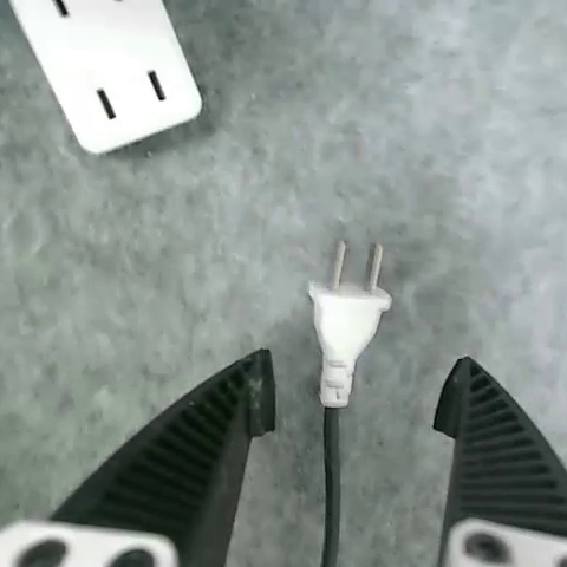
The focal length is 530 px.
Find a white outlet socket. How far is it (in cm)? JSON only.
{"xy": [110, 70], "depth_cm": 11.8}
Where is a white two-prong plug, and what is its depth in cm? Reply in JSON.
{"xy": [347, 318], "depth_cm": 13.8}
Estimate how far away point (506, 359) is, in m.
0.20
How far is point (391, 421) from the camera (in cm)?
18.9
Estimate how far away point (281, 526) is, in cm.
18.2
